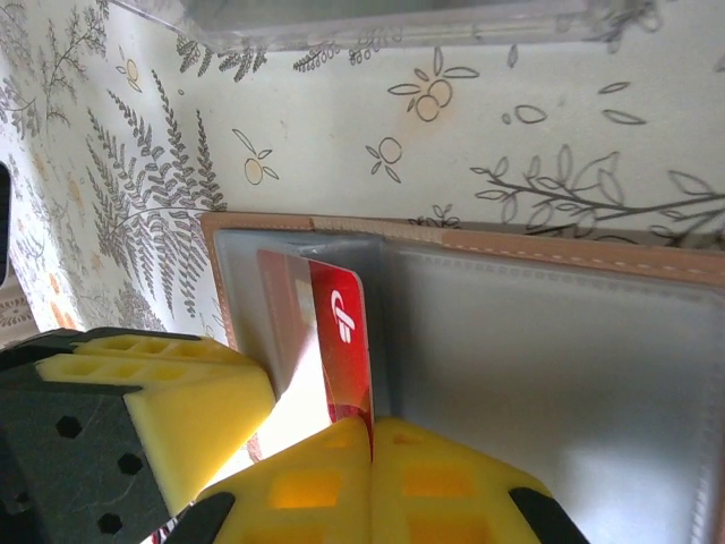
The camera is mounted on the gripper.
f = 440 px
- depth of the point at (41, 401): 10.8 centimetres.
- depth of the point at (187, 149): 15.1 centimetres.
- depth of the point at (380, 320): 10.6 centimetres.
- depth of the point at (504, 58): 7.3 centimetres.
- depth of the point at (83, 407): 10.9 centimetres.
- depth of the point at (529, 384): 8.6 centimetres.
